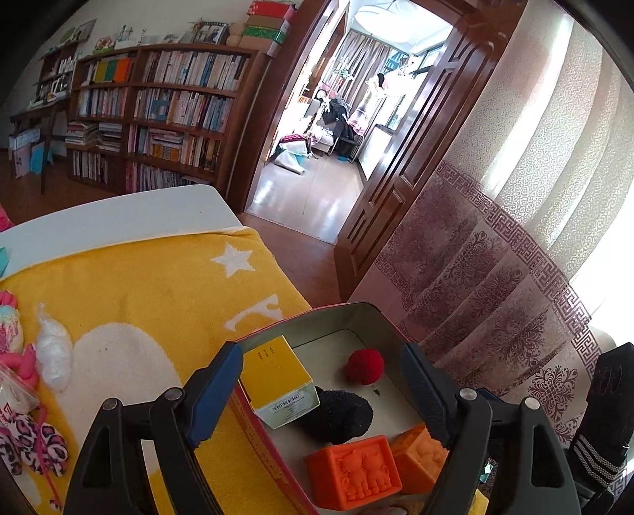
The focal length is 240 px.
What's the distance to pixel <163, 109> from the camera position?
38.1 in.
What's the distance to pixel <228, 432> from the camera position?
6.7 in.
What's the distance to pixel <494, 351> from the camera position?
13.7 in.
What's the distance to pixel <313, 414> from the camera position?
7.0 in.
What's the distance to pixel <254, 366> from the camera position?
6.2 in.
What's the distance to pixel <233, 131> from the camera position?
43.8 in.
